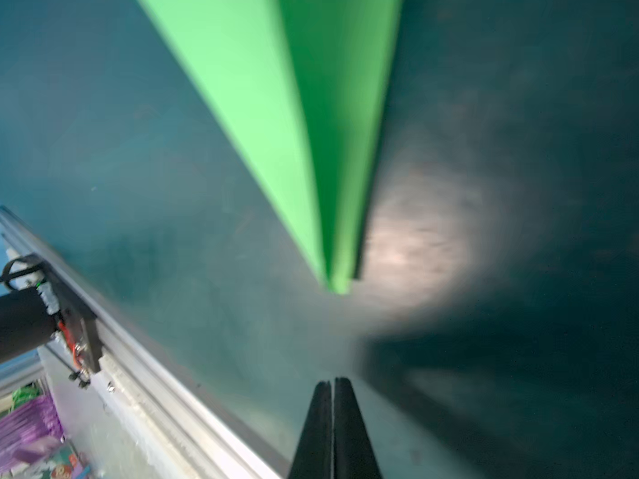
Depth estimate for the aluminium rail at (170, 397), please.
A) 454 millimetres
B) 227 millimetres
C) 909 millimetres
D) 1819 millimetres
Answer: B
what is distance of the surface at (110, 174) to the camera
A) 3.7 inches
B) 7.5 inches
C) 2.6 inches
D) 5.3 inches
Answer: B
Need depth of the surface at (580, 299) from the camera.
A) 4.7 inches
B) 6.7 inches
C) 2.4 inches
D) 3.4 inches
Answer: C
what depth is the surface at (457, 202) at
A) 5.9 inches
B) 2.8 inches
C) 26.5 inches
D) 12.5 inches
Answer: B
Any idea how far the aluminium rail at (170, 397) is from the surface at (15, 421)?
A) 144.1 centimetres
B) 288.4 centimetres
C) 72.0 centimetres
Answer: C
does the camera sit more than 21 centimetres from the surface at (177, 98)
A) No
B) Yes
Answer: A
